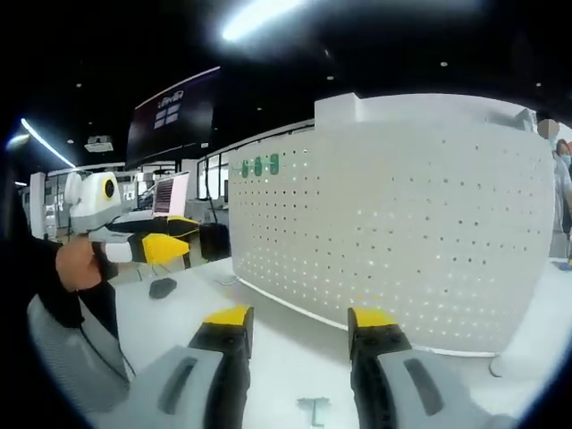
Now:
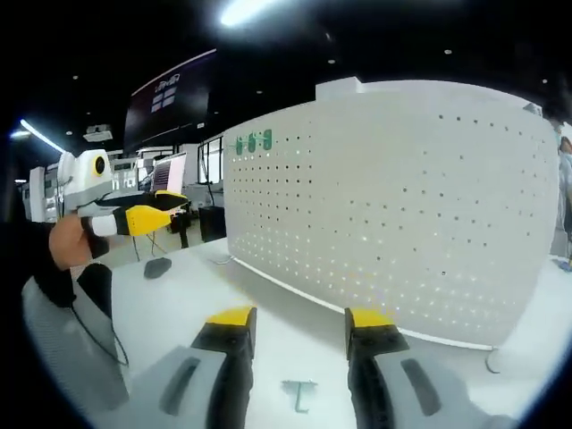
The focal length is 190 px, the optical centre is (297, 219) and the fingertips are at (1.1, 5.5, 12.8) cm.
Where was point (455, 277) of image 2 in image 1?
[457, 294]
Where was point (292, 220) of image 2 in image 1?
[300, 244]
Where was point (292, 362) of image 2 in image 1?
[304, 380]
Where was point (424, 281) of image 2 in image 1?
[428, 299]
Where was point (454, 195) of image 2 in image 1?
[455, 218]
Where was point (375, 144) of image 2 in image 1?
[380, 171]
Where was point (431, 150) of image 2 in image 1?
[432, 176]
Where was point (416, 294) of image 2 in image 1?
[421, 312]
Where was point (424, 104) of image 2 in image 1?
[423, 129]
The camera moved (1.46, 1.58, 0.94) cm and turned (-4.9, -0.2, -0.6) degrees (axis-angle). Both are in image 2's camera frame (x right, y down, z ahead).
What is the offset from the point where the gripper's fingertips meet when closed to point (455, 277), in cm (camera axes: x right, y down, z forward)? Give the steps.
In image 1: (457, 294)
Lens distortion: too large to triangulate
Estimated depth ≈ 18.2 cm
Right of the camera ≈ 21.4 cm
Down from the camera ≈ 7.8 cm
From the fingertips = (right, down, depth) − fingertips = (21.4, 7.8, 18.2) − (1.1, 5.5, 12.8) = (20.3, 2.3, 5.4) cm
Would the fingertips close on that exact spot? no
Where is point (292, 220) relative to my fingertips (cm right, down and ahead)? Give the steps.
In image 1: (300, 244)
Lens distortion: small
Without the rotation = (300, 244) rotated by (4.9, 0.2, 0.6) degrees = (300, 228)
Shift in x = 300 − 292 = 8 px, too small to triangulate
Estimated depth ≈ 35.1 cm
Right of the camera = (x − centre x) × depth ÷ focal length = (292 − 297) × 35.1 ÷ 190 = -0.9 cm
Down from the camera = (y − centre y) × depth ÷ focal length = (220 − 219) × 35.1 ÷ 190 = 0.2 cm
From the fingertips = (right, down, depth) − fingertips = (-0.9, 0.2, 35.1) − (1.1, 5.5, 12.8) = (-2.0, -5.3, 22.3) cm
Would the fingertips close on that exact spot? no
